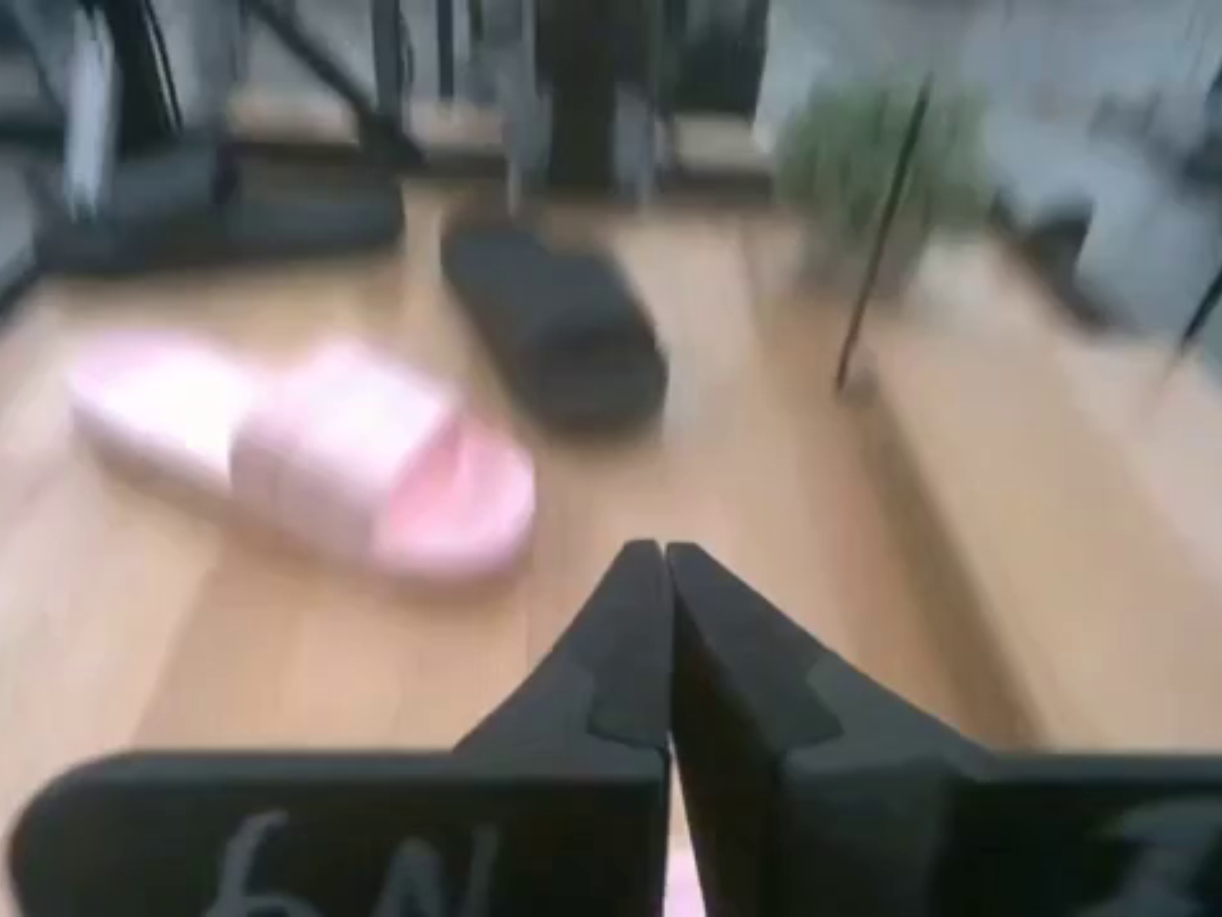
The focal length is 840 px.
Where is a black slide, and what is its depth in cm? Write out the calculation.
Position in the image: (551, 304)
Endpoints: (493, 353), (626, 277)
Span in the image = √((626 − 493)² + (353 − 277)²) = 153 px
Physical span ≈ 8.7 cm
Depth = focal length × physical span / span in the image = 840 × 8.7 / 153 = 47.8 cm
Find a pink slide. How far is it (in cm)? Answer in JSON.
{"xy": [342, 447], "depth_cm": 35.0}
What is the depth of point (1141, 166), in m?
3.393
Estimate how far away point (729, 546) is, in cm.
39.8
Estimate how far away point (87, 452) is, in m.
0.414
